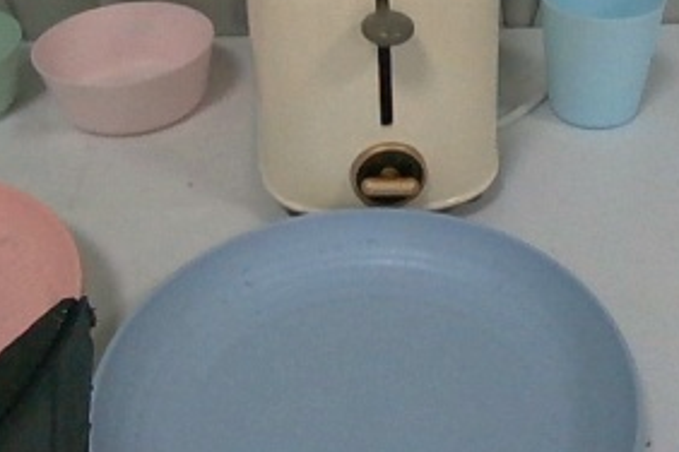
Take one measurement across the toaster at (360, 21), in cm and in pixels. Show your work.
True size ≈ 12.6 cm
Edges: (250, 24), (498, 19)
Size in the image = √((498 - 250)² + (24 - 19)²) = 248 px
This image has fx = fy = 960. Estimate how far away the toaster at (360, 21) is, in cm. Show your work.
Depth = focal length · true size / size in the image = 960 · 12.6 / 248 = 48.8 cm
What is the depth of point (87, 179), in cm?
58.5
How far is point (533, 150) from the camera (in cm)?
59.8
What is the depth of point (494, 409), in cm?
41.2
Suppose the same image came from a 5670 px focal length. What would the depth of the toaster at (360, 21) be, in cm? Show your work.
Depth = focal length · true size / size in the image = 5670 · 12.6 / 248 = 288.1 cm
